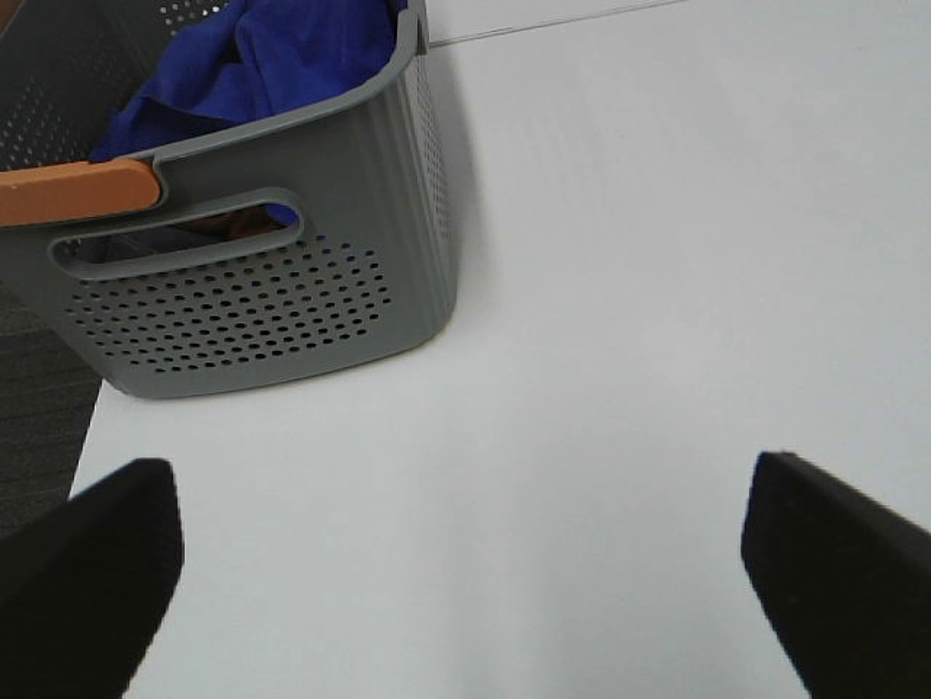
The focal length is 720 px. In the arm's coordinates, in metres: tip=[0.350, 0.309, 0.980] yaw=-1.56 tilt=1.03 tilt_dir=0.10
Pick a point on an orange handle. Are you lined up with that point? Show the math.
Orange handle: pixel (74, 188)
Going straight down, the gripper lands: below the picture
Error right in the picture ≈ -0.176 m
Error up in the picture ≈ 0.184 m
Picture right, in the arm's axes = (cos(yaw), sin(yaw)) = (cos(-1.56), sin(-1.56)) = (0.011, -1.000)
Picture up, in the arm's axes = (-sin(yaw), cos(yaw)) = (1.000, 0.011)
Move = error right × picture right + error up × picture up = -0.176 × (0.011, -1.000) + 0.184 × (1.000, 0.011) = (0.182, 0.178) m
Target = tip + move = (0.350, 0.309) + (0.182, 0.178) = (0.532, 0.487) m
Length of the move = √(0.182² + 0.178²) = 0.255 m
Lined up (within 0.02 m)? 0.255 ≥ 0.02, so no
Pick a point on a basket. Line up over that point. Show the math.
Basket: pixel (293, 275)
Going straight down, the gripper lands: below the picture
Error right in the picture ≈ -0.112 m
Error up in the picture ≈ 0.203 m
Picture right, in the arm's axes = (cos(yaw), sin(yaw)) = (cos(-1.56), sin(-1.56)) = (0.011, -1.000)
Picture up, in the arm's axes = (-sin(yaw), cos(yaw)) = (1.000, 0.011)
Move = error right × picture right + error up × picture up = -0.112 × (0.011, -1.000) + 0.203 × (1.000, 0.011) = (0.202, 0.114) m
Target = tip + move = (0.350, 0.309) + (0.202, 0.114) = (0.552, 0.423) m
Length of the move = √(0.202² + 0.114²) = 0.232 m
Lined up before the move (within 0.02 m)? 0.232 ≥ 0.02, so no
